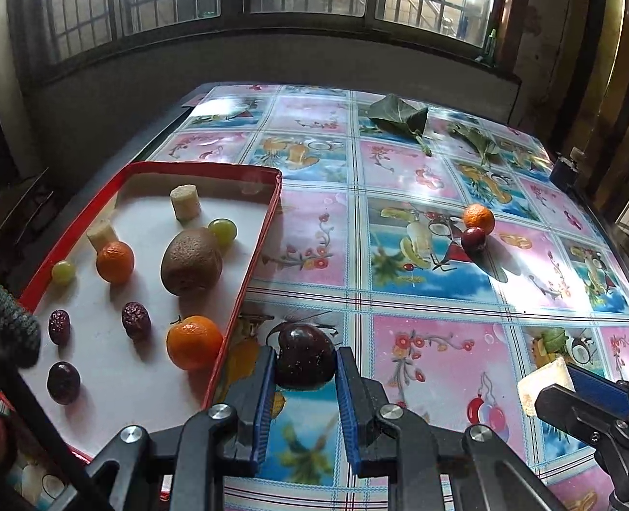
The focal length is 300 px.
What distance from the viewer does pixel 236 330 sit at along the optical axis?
0.205 meters

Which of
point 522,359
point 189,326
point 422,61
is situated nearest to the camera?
point 189,326

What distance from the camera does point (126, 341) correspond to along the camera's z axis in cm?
18.4

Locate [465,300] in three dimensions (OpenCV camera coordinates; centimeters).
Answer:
(13.3, 3.8, 23.7)

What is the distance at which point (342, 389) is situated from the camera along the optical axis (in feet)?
0.306

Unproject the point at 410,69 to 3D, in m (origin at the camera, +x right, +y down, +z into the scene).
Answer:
(0.426, -0.831, 1.093)

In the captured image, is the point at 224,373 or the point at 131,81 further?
the point at 131,81

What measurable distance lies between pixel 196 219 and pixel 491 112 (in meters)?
1.515

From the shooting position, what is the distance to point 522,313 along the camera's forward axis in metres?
0.230

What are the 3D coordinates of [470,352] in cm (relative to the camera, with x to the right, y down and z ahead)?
(12.3, 7.3, 20.2)

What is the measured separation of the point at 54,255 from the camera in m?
0.206

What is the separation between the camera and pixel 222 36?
100.2 cm

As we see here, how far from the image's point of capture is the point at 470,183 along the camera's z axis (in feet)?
1.227

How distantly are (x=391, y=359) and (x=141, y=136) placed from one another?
0.502 m

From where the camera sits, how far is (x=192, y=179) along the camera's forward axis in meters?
0.311

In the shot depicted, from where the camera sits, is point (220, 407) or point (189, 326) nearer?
point (220, 407)

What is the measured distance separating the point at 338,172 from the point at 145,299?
25.7cm

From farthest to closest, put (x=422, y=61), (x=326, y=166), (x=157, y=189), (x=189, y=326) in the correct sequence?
(x=422, y=61), (x=326, y=166), (x=157, y=189), (x=189, y=326)

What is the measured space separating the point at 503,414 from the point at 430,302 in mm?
112

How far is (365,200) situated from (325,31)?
1133 mm

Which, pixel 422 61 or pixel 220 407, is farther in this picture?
pixel 422 61

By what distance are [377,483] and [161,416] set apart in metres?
0.141

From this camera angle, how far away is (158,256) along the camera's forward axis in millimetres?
243
